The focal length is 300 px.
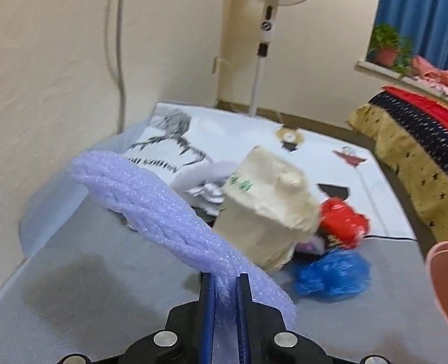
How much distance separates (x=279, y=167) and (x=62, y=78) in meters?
0.25

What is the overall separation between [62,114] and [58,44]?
0.08 metres

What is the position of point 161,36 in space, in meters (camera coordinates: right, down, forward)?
(-0.124, -0.297, 0.539)

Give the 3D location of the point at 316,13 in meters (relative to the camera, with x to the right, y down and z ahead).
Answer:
(0.480, -0.910, 1.335)

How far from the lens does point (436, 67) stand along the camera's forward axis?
5.947ft

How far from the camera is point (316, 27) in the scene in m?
1.38

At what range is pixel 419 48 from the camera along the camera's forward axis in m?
1.80

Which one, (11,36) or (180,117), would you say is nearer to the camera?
(11,36)

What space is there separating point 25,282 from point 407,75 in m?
1.95

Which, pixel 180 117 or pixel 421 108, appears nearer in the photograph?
pixel 180 117

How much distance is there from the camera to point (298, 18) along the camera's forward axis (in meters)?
1.36

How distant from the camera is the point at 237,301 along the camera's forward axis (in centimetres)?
10.1

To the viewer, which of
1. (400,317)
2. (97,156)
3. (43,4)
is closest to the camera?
(97,156)

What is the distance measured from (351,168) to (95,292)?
48.5cm

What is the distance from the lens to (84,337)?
0.643 ft

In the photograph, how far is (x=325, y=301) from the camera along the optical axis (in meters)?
0.27

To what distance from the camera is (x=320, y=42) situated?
1.42 m

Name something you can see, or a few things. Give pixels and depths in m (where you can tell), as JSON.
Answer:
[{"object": "blue plastic bag", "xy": [331, 279], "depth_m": 0.258}, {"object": "red bag", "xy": [343, 219], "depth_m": 0.355}, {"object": "lilac foam net sleeve", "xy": [149, 207]}, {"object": "pink bin", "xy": [442, 279], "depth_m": 0.399}, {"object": "grey mat", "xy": [81, 327], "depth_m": 0.204}, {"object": "cream paper bag", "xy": [268, 211], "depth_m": 0.265}]
